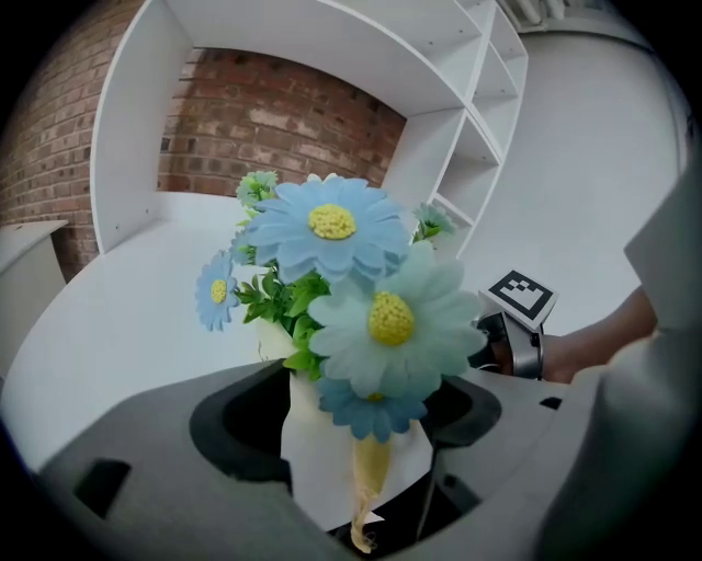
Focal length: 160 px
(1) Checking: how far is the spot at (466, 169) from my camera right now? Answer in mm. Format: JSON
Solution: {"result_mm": 498}
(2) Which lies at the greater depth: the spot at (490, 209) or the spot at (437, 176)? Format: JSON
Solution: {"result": "spot at (490, 209)"}
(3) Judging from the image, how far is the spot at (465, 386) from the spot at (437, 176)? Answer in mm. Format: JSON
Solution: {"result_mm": 438}
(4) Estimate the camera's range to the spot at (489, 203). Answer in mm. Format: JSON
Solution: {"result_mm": 492}
